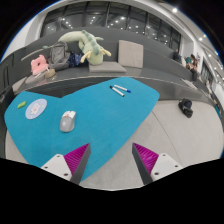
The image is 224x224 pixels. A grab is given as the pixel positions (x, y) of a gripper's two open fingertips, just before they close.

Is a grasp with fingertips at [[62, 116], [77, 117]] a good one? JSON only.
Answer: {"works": true}

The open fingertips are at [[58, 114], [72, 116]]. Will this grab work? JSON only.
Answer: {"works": false, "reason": "finger_hits_object"}

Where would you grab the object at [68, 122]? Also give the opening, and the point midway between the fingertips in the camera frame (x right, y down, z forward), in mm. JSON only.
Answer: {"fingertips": [[59, 125], [74, 127]], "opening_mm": 81, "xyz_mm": [-208, 68, 358]}

